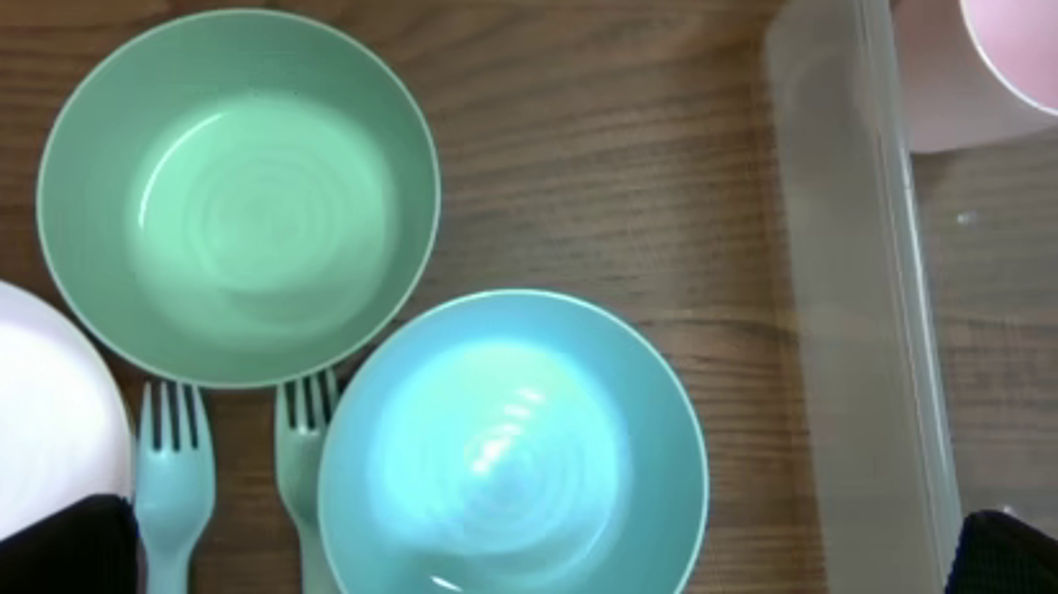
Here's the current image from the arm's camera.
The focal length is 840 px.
### What distance is the green cup from the camera at? In centimetres, please.
29.9 cm, roughly.

### What's the actual width across the green cup? In centimetres, please.
About 12.1 cm.

